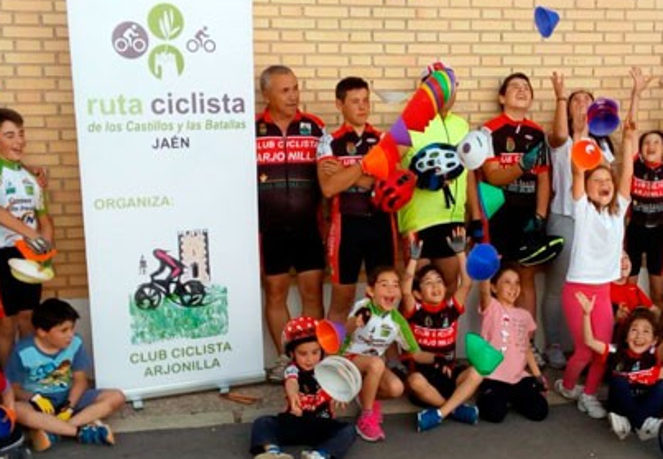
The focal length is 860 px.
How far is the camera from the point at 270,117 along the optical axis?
609 centimetres

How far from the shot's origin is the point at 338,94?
6.14 meters

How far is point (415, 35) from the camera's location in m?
6.52

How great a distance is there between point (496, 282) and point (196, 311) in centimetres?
205

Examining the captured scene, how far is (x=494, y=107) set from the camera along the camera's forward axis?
6.71 meters

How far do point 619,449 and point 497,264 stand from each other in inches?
54.6

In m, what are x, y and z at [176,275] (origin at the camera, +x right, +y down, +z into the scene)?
(-1.02, 0.31, 5.84)

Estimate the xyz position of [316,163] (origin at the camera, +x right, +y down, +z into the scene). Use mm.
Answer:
(-101, -466, 6119)

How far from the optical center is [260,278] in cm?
634

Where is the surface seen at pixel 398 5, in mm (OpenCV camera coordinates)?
(511, -1686, 6468)

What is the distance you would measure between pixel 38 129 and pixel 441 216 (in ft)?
9.48

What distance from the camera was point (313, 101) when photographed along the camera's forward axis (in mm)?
6479

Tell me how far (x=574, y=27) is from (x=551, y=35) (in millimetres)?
213

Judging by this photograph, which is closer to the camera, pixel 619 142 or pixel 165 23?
pixel 165 23

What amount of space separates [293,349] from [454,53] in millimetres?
2770

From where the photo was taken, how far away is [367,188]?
6.07 metres

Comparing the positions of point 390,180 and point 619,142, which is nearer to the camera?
point 390,180

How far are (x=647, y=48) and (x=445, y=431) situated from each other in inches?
142

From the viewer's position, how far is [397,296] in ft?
18.0

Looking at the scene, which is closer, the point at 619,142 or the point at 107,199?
the point at 107,199

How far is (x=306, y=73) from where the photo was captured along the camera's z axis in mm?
6437
